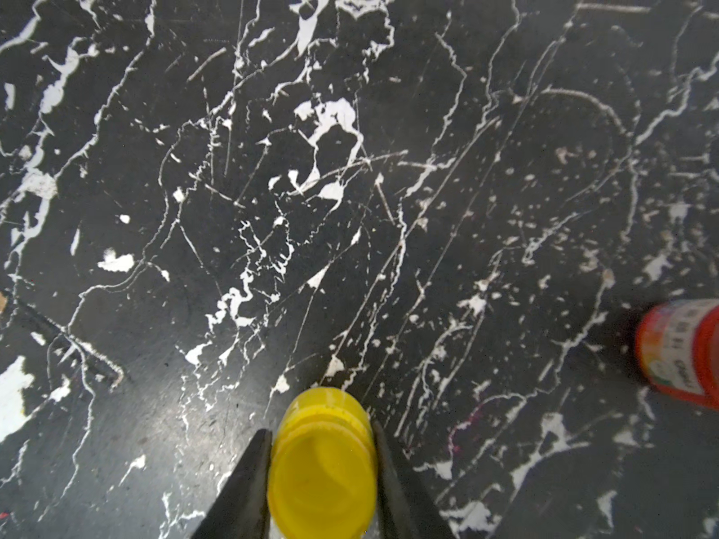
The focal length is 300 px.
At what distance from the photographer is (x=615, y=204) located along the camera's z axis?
0.13 metres

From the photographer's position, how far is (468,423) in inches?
4.64

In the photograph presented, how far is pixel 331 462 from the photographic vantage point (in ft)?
0.24

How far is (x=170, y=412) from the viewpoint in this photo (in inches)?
4.33

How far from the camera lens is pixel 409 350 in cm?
11.8

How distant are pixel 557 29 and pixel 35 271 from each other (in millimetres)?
230

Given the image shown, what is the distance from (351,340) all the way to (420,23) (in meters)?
0.12

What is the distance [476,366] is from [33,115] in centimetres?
20.6

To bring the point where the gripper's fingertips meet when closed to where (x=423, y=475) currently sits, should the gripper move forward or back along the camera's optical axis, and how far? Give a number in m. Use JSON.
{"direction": "forward", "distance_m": 0.021}

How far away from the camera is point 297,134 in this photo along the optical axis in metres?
0.12

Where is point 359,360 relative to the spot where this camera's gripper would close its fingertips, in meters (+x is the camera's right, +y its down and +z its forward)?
(0.010, -0.019, 0.023)

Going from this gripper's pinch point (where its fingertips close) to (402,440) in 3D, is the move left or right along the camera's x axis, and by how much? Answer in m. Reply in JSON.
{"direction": "right", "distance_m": 0.026}

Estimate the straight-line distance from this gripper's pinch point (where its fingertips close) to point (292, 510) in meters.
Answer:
0.02

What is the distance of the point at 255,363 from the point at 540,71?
156 mm

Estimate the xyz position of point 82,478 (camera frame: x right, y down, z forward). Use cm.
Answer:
(-10.9, 7.7, 10.6)

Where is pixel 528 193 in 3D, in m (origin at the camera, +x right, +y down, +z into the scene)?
(0.064, -0.027, 0.126)

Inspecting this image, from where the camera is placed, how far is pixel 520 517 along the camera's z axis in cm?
11.7

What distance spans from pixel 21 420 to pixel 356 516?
138 mm

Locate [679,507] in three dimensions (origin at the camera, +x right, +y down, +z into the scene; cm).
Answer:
(11.3, 7.9, 12.1)

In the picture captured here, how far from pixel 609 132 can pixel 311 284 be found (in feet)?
0.42

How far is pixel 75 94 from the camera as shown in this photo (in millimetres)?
115

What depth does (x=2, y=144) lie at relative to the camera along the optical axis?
11.2cm
